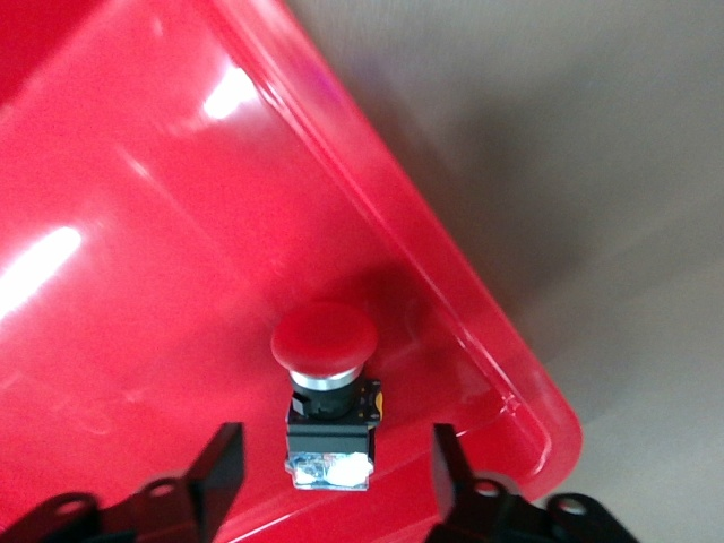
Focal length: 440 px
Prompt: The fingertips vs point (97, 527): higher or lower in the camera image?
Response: higher

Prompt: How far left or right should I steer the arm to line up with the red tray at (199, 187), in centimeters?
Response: 4.9 left

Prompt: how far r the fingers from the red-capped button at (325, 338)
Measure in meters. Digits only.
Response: 0.040

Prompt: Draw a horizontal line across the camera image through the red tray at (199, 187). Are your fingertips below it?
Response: yes

